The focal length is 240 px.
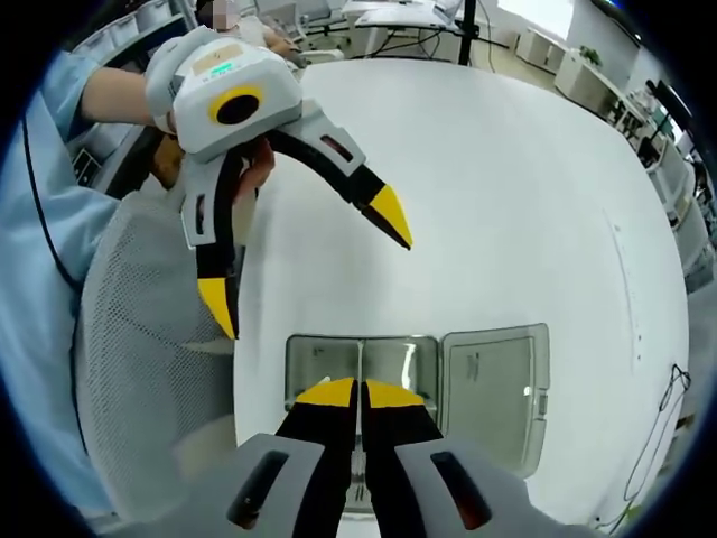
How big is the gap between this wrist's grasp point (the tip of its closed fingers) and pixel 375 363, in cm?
7.4

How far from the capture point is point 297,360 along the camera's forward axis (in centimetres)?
17.4

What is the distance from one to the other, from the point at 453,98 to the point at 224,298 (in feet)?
1.54

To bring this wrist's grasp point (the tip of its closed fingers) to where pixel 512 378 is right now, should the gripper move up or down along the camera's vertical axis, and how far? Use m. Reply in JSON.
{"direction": "down", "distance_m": 0.030}

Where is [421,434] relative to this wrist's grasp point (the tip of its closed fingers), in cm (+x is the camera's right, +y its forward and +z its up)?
(1.6, -6.5, 1.1)

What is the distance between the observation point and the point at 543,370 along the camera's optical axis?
15.8 cm

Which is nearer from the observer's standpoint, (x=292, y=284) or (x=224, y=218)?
(x=224, y=218)

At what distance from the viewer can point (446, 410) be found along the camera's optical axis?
0.16m

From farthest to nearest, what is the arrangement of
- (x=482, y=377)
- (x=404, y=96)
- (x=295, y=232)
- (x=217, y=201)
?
(x=404, y=96)
(x=295, y=232)
(x=482, y=377)
(x=217, y=201)

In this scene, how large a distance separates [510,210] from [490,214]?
0.03m

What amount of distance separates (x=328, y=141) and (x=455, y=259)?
0.539 feet

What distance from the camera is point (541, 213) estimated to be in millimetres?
238

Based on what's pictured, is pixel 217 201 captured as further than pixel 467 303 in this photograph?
No

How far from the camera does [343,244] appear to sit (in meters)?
0.24

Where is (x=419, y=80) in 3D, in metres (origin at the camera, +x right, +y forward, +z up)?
(0.122, 0.352, 0.397)

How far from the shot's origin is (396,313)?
21.6 centimetres

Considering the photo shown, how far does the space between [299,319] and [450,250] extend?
0.548 ft

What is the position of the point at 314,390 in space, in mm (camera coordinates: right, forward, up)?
(-20, 93, -50)

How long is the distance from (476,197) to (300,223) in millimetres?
209

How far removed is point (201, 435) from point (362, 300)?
268mm

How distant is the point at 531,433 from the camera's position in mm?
142

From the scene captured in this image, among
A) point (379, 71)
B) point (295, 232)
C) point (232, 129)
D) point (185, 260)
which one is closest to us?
point (232, 129)

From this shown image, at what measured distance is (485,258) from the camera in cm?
22.6

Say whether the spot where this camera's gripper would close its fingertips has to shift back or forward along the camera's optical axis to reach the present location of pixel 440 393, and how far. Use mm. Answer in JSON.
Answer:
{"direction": "forward", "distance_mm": 32}

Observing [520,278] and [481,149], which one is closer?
[520,278]

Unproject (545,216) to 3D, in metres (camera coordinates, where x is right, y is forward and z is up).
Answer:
(0.244, 0.236, 0.077)

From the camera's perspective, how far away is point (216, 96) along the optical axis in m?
0.07
